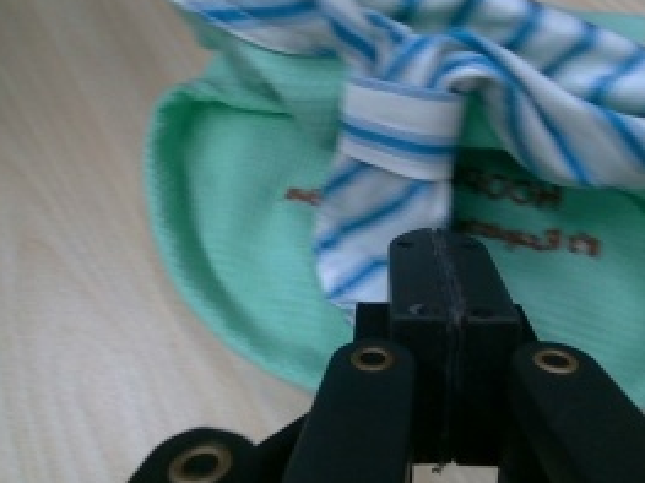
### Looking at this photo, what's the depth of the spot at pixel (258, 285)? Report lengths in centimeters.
approx. 16.3 centimeters

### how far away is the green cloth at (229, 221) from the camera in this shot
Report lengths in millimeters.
approx. 175 millimeters

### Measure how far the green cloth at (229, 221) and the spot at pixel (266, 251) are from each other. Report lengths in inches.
approx. 0.7 inches

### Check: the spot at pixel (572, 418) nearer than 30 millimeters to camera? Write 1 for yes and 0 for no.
0

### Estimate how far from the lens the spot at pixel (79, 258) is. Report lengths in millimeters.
approx. 178 millimeters

